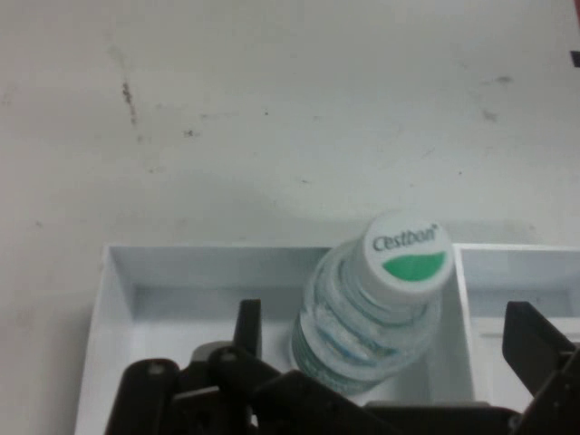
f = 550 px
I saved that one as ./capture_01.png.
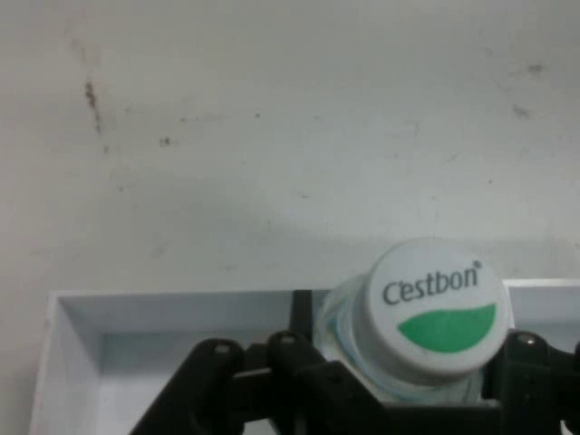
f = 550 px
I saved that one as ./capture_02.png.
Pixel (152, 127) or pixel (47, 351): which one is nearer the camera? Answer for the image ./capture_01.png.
Pixel (47, 351).

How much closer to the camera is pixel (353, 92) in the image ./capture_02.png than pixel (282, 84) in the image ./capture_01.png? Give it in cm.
6.8 cm.

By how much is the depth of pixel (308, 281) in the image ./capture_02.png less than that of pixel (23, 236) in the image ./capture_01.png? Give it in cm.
5.8 cm.

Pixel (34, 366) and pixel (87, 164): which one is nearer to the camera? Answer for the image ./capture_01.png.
Pixel (34, 366).

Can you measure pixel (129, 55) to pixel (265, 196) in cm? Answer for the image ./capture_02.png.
13.6 cm.

